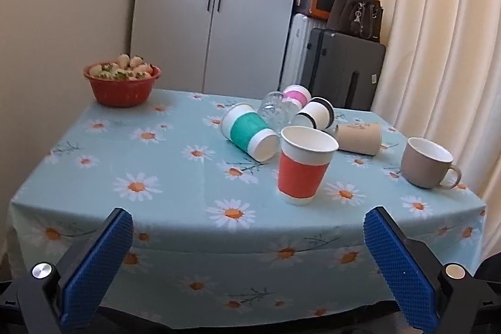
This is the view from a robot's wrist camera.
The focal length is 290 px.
Is the teal-banded cup at (242, 127)'s width under 90 millimeters? Reply YES or NO.
YES
Please tell me the depth of the beige cup at (426, 163) as seen from the camera. Tell me briefly.
Looks like 444 millimeters.
How far are the beige cup at (426, 163) and the teal-banded cup at (242, 127) from each other? Tell me briefly.
Straight line: 335 millimeters.
Determine the length of the teal-banded cup at (242, 127). Tell me briefly.
around 111 millimeters
